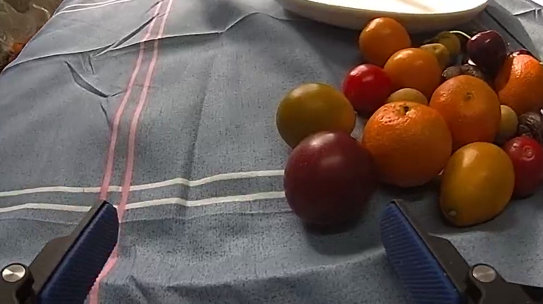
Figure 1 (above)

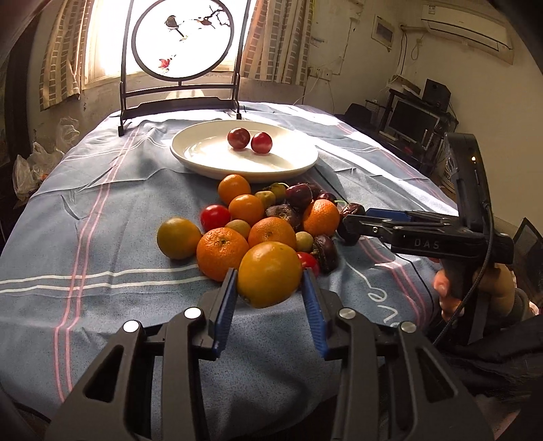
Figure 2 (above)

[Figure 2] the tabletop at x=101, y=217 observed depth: 19.7 centimetres.
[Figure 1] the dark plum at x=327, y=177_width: 4.0 centimetres.
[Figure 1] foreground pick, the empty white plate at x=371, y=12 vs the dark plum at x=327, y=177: The dark plum.
